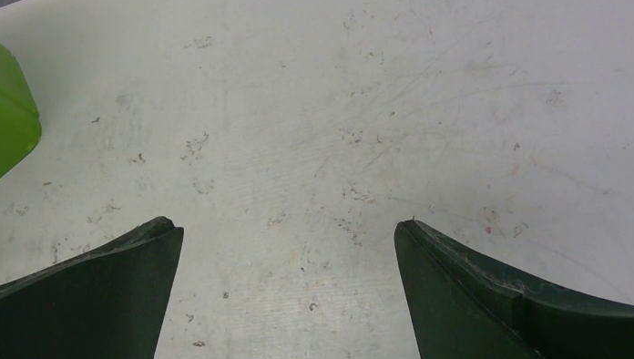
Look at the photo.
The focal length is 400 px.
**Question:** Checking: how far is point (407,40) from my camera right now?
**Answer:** 39.6 centimeters

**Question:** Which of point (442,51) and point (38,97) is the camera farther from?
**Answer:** point (38,97)

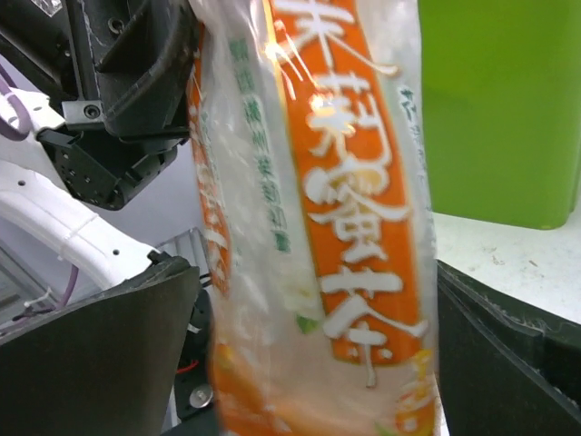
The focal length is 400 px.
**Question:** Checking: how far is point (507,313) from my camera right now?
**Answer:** 8.7 centimeters

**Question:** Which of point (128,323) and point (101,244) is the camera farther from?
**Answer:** point (101,244)

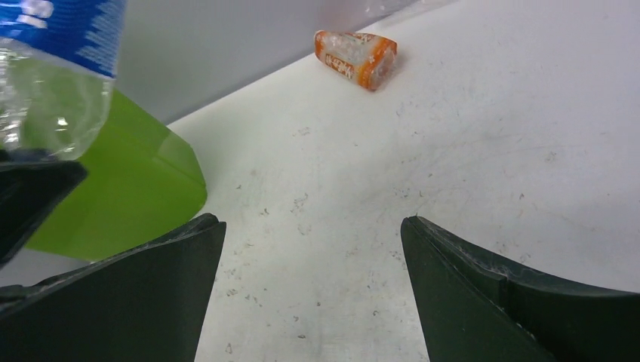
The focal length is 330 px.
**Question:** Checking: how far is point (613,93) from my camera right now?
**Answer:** 35.7 centimeters

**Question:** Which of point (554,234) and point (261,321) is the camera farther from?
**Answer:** point (261,321)

